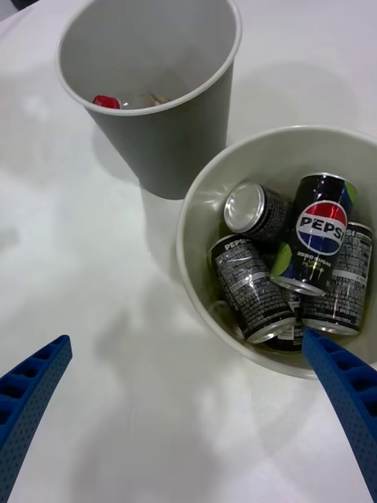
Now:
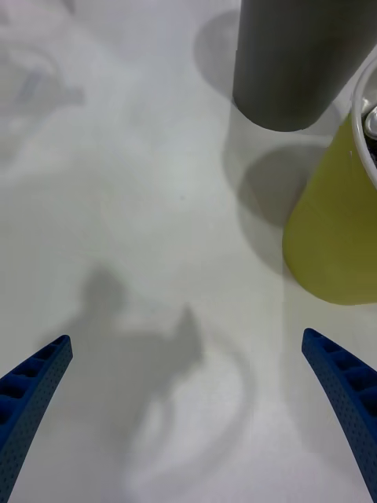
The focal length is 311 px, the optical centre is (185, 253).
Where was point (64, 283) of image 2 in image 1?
[50, 411]
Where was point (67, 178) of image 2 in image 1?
[26, 314]
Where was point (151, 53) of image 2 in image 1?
[61, 167]
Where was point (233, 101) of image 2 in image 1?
[143, 185]
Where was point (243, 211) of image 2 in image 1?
[180, 287]
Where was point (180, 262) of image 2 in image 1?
[140, 357]
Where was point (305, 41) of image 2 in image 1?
[161, 147]
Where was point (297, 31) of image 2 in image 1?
[149, 144]
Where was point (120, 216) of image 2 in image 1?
[78, 333]
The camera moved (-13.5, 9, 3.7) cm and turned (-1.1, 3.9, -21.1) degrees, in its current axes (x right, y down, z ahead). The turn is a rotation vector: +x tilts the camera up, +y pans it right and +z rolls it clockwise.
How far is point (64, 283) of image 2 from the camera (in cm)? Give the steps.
Same point in image 1: (50, 411)
Lens distortion: small
Corrected for the turn = (50, 411) rotated by (1.1, -3.9, 21.1) degrees = (-23, 345)
Shift in x = -23 − 64 = -87 px
Pixels from centre = -23 − 185 = -208 px
Depth = (focal length × move right − pixels from centre × move ahead) / shift = (311 × (-13.5) − (-208) × 3.7) / (-87) = (-4198.5 − (-769.6)) / (-87) = -3428.9 / (-87) = 39.4 cm
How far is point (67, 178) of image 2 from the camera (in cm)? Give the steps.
Same point in image 1: (26, 314)
Lens distortion: small
Corrected for the turn = (26, 314) rotated by (1.1, -3.9, 21.1) degrees = (-12, 243)
Shift in x = -12 − 67 = -79 px
Pixels from centre = -12 − 185 = -197 px
Depth = (focal length × move right − pixels from centre × move ahead) / shift = (311 × (-13.5) − (-197) × 3.7) / (-79) = (-4198.5 − (-728.9)) / (-79) = -3469.6 / (-79) = 43.9 cm
